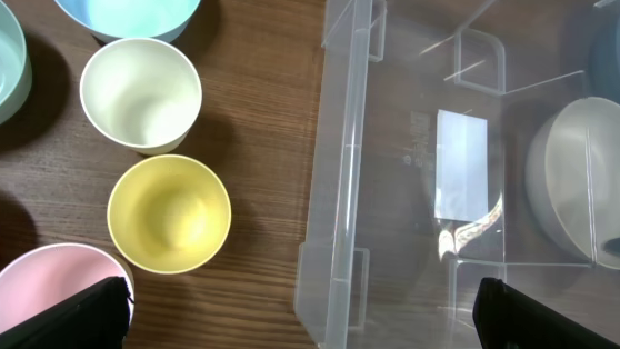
Side offset from my fingertips to the yellow cup? Answer: 11.6 cm to the left
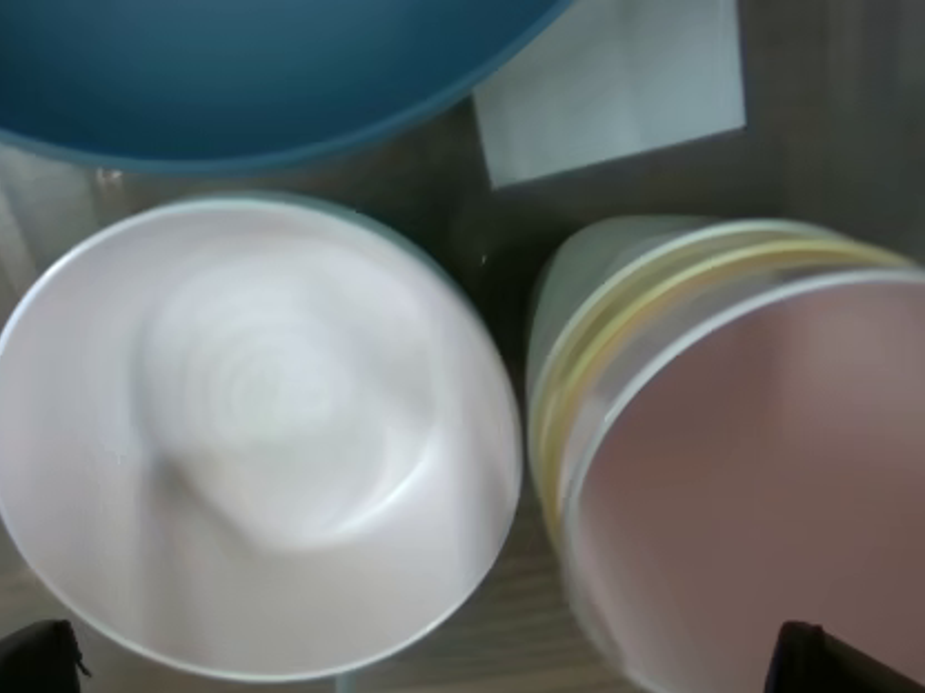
Side offset from my fingertips to the blue bowl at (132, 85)? Answer: 7.3 cm to the left
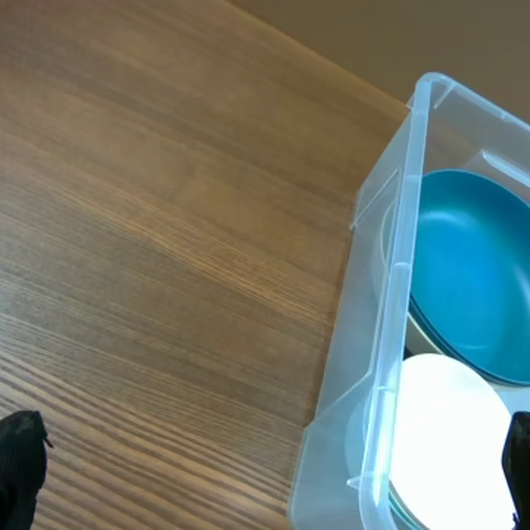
Side offset from my fingertips to the blue bowl at (498, 301)? Answer: 21.1 cm to the right
